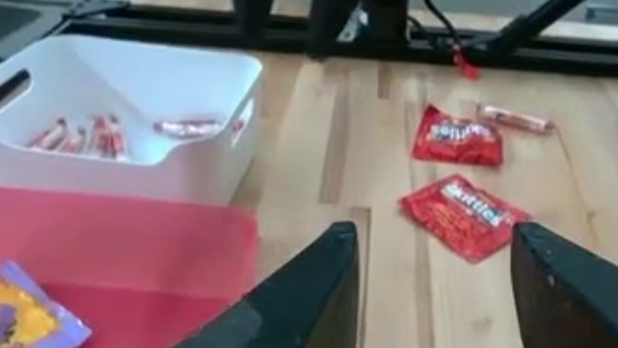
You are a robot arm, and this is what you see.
Depth reading at the point at (182, 330)? [centimetres] Round it.
Around 38 cm.
Am I right that the point at (198, 93) is closer to the camera than the point at (557, 76), or not? (Y/N)
Y
What's the z-distance of the point at (67, 189) from the camera? [centimetres] Round it.
It's about 44 cm away.
How far does the camera sit from the point at (533, 306)? [centimetres] Round it.
Looks like 9 cm.
